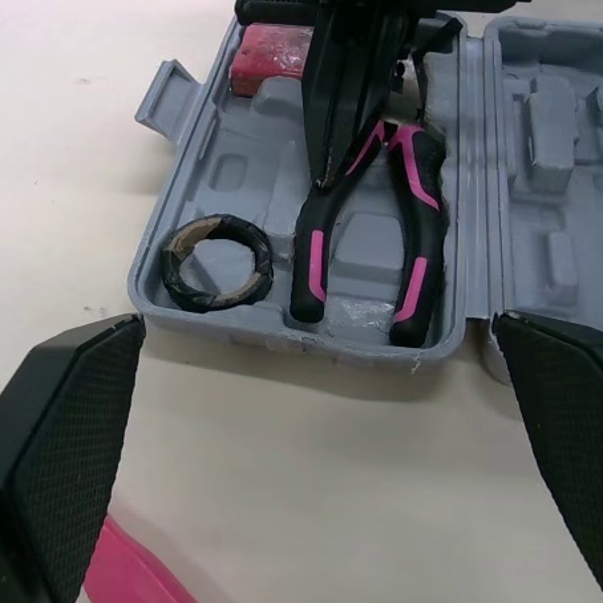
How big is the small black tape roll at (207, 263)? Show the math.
True span ≈ 4.2 cm
Edge pixels: (161, 271), (269, 253)
Apparent span = √((269 − 161)² + (271 − 253)²) = 109 px
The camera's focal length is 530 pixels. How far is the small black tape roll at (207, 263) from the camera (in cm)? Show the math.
Distance = focal length × true span / apparent span = 530 × 4.2 / 109 = 20.4 cm
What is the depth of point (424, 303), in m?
0.182
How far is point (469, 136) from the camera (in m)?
0.233
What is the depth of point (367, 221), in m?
0.216
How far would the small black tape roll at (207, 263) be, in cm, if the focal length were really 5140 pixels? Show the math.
Distance = focal length × true span / apparent span = 5140 × 4.2 / 109 = 198.1 cm
